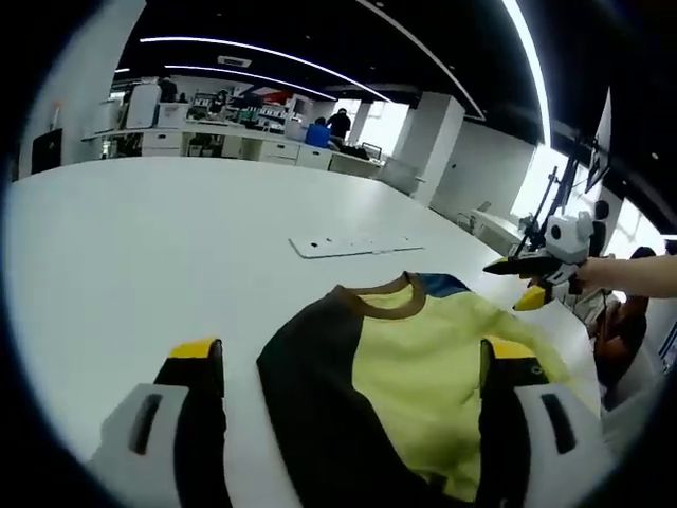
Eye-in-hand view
Estimate the true distance between pixel 285,90 and pixel 440,115.
Options: 261.7 inches | 174.1 inches | 393.6 inches | 591.8 inches
174.1 inches
What's the additional depth of pixel 467,102 compared with pixel 232,302?
Options: 120.2 inches | 262.0 inches | 570.8 inches | 1243.7 inches
120.2 inches
Can you tell if pixel 279,291 is more than 13 inches away from the camera?
Options: Yes | No
No
does the camera sit more than 10 inches from pixel 273,366
Options: No | Yes
No
From the viewpoint of this shot, is pixel 440,115 under 70 inches away?
Options: Yes | No
No
Under 1 inch from the camera, pixel 176,359?
Options: No | Yes
No
What distance separates pixel 285,90 from the camera?
Options: 198.6 inches | 568.8 inches | 336.1 inches
198.6 inches
